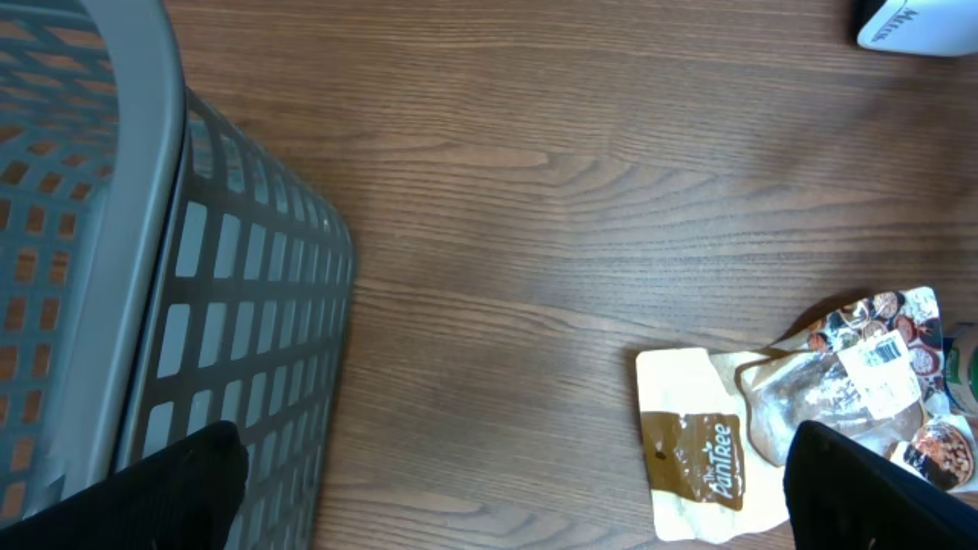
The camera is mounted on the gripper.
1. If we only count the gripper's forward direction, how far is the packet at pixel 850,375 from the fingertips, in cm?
~20.0 cm
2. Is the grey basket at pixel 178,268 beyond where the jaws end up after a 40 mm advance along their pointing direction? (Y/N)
Y
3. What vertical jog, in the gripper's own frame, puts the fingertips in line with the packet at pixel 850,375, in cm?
down 13.4 cm
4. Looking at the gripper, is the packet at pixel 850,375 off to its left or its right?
right
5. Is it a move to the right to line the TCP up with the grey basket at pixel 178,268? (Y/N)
N
